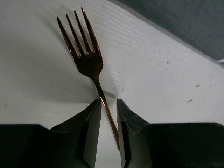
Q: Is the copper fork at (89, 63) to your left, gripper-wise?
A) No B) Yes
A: B)
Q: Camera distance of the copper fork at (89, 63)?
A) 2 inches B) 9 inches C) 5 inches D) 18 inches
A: C)
